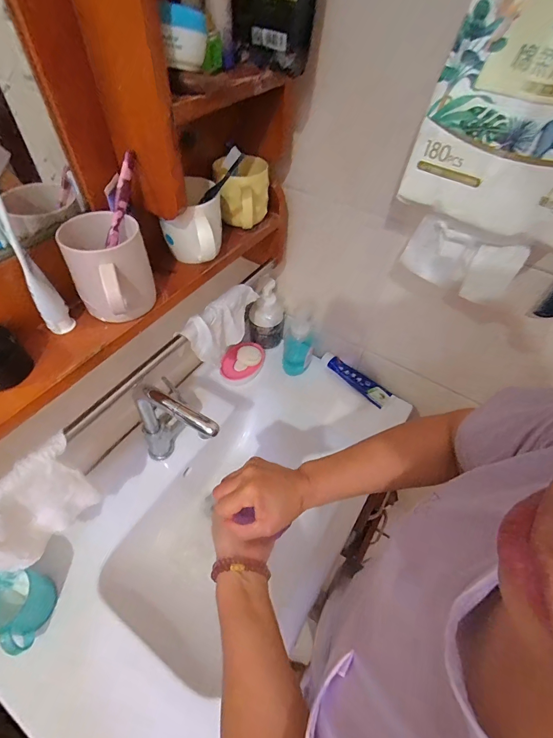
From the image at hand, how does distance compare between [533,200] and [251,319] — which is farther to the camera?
[251,319]

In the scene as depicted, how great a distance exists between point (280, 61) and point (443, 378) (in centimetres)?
62.8

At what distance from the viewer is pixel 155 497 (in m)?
0.70

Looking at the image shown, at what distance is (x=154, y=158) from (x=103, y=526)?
0.59m

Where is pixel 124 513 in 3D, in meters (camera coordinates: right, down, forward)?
(-0.284, 0.269, 0.658)

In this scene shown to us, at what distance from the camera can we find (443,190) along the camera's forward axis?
416 millimetres

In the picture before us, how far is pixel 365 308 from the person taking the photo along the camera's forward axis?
0.74m

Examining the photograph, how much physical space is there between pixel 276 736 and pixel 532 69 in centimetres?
65.4

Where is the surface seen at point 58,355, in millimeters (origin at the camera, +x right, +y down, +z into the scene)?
(-255, -16, 410)

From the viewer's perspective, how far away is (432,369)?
0.76m

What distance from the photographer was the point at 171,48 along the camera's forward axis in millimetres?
327

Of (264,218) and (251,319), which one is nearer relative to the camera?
(264,218)

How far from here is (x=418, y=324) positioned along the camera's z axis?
710mm

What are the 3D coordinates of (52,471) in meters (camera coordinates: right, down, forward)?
(-0.271, 0.124, 0.425)

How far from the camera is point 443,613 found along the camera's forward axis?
0.24 metres

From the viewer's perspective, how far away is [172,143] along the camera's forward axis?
0.35 metres

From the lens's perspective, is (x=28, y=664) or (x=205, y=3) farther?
(x=28, y=664)

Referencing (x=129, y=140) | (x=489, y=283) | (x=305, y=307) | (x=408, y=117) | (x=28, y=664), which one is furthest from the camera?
(x=305, y=307)

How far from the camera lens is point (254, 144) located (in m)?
0.54

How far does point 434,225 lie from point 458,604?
1.400ft

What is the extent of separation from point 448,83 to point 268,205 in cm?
28.8

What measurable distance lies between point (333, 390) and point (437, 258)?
0.42 m

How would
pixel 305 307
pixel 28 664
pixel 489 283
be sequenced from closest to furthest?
pixel 489 283 → pixel 28 664 → pixel 305 307
